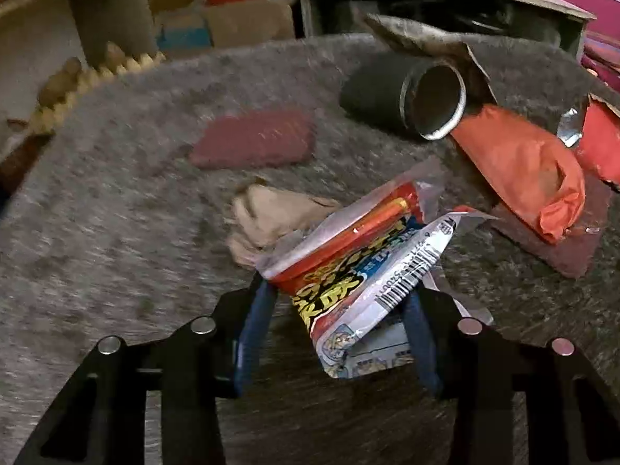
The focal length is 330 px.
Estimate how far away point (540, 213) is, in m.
0.14
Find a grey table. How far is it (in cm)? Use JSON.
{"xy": [125, 218], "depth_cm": 18.8}
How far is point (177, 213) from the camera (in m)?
0.19
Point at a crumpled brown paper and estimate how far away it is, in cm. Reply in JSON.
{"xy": [272, 212], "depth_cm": 14.6}
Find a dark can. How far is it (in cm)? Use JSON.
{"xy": [409, 97], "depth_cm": 20.3}
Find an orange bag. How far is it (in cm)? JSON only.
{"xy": [519, 165], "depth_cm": 16.3}
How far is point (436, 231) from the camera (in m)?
0.10
